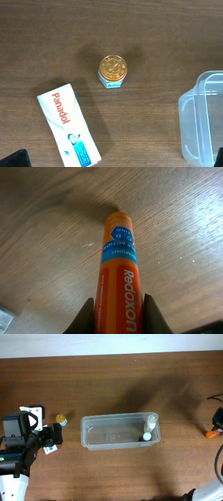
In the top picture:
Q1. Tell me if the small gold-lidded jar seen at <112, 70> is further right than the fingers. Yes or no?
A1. no

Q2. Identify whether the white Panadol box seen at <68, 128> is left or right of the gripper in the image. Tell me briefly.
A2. Left!

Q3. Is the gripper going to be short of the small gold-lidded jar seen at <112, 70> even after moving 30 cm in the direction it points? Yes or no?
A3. no

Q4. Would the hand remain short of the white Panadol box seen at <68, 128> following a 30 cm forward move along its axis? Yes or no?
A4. no

